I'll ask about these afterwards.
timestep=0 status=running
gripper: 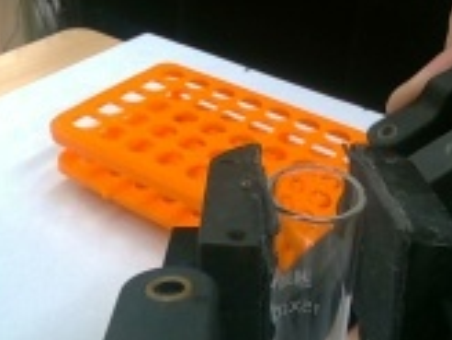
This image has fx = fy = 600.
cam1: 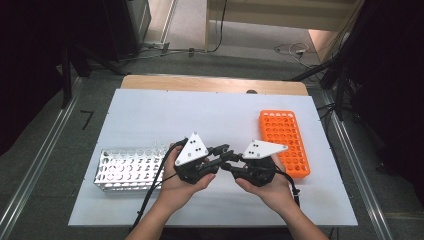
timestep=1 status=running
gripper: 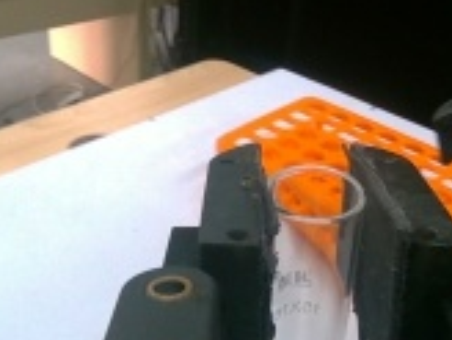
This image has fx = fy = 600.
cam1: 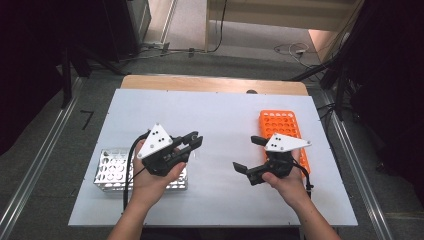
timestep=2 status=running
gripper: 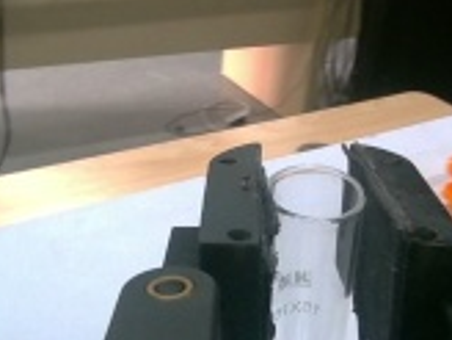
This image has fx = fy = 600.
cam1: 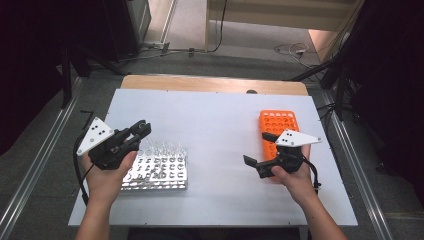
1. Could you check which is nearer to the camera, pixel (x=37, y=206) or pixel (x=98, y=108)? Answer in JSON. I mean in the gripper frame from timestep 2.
{"estimate": "pixel (x=37, y=206)"}
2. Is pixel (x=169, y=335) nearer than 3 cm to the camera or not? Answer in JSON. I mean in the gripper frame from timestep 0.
{"estimate": false}
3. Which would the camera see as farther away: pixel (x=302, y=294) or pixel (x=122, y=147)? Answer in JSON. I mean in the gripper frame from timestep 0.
{"estimate": "pixel (x=122, y=147)"}
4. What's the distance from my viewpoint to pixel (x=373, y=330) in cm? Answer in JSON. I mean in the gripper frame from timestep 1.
{"estimate_cm": 8.7}
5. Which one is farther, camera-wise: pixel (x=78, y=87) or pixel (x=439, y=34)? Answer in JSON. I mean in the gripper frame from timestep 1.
{"estimate": "pixel (x=78, y=87)"}
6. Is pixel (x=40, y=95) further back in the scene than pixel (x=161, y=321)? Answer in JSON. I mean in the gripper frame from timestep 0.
{"estimate": true}
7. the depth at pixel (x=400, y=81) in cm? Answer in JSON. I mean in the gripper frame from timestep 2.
{"estimate_cm": 159.5}
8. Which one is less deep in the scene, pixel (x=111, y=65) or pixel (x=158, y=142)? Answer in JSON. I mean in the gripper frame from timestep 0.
{"estimate": "pixel (x=158, y=142)"}
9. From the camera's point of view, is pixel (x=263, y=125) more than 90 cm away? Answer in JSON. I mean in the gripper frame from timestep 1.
{"estimate": false}
